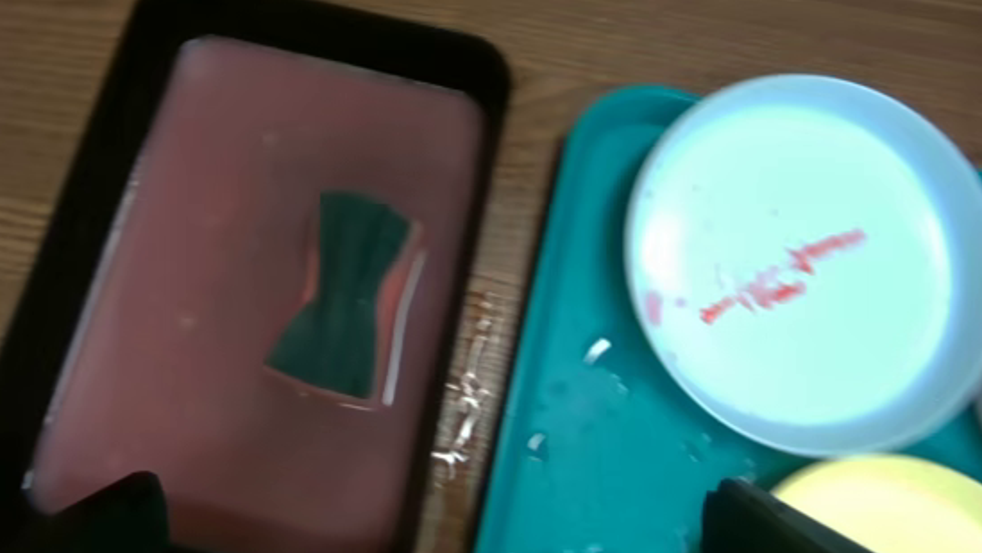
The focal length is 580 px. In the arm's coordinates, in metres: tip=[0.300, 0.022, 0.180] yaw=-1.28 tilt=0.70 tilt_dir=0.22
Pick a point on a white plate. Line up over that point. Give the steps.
White plate: at (814, 258)
Spot straight below the gripper: (407, 463)
Error right in the picture ≈ 0.205 m
Error up in the picture ≈ 0.103 m
Picture right, in the arm's axes = (cos(yaw), sin(yaw)) = (cos(-1.28), sin(-1.28)) = (0.287, -0.958)
Picture up, in the arm's axes = (-sin(yaw), cos(yaw)) = (0.958, 0.287)
Move = error right * picture right + error up * picture up = 0.205 * (0.287, -0.958) + 0.103 * (0.958, 0.287) = (0.158, -0.167) m
New position = tip + move = (0.300, 0.022) + (0.158, -0.167) = (0.458, -0.145) m
Distance to move = sqrt(0.158^2 + (-0.167)^2) = 0.230 m
Lined up before moving (within 0.02 m)? 0.230 >= 0.02, so no
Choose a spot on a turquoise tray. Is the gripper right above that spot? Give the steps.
Turquoise tray: at (616, 455)
Spot straight below the gripper: (407, 463)
Error right in the picture ≈ 0.100 m
Error up in the picture ≈ 0.004 m
Picture right, in the arm's axes = (cos(yaw), sin(yaw)) = (cos(-1.28), sin(-1.28)) = (0.287, -0.958)
Picture up, in the arm's axes = (-sin(yaw), cos(yaw)) = (0.958, 0.287)
Move = error right * picture right + error up * picture up = 0.100 * (0.287, -0.958) + 0.004 * (0.958, 0.287) = (0.033, -0.095) m
New position = tip + move = (0.300, 0.022) + (0.033, -0.095) = (0.333, -0.073) m
Distance to move = sqrt(0.033^2 + (-0.095)^2) = 0.101 m
Lined up (within 0.02 m)? 0.101 >= 0.02, so no
